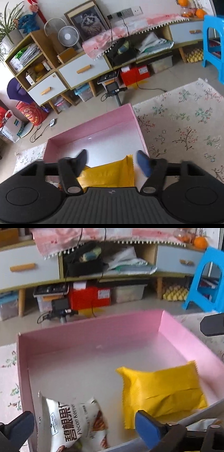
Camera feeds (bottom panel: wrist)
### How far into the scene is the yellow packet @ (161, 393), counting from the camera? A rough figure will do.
Roughly 199 mm

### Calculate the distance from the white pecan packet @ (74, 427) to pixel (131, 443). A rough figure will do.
Roughly 52 mm

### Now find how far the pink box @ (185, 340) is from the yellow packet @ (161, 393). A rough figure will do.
Roughly 142 mm

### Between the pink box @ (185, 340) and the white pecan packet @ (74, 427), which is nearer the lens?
The white pecan packet

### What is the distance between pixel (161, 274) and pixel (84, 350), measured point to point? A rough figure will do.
Roughly 1004 mm

